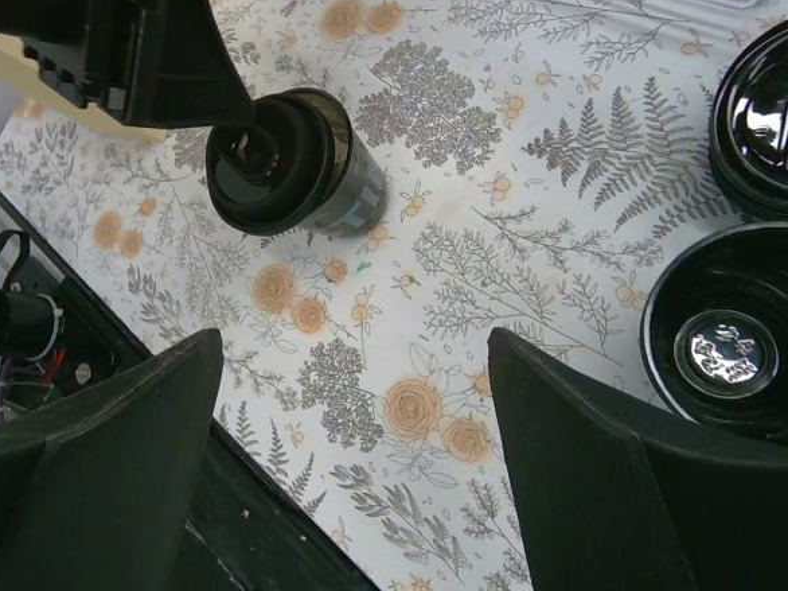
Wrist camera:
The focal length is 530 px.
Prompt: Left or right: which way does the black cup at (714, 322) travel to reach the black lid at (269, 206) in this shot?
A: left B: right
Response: A

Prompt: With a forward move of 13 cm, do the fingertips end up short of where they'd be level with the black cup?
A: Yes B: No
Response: B

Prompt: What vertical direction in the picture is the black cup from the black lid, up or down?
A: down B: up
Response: A

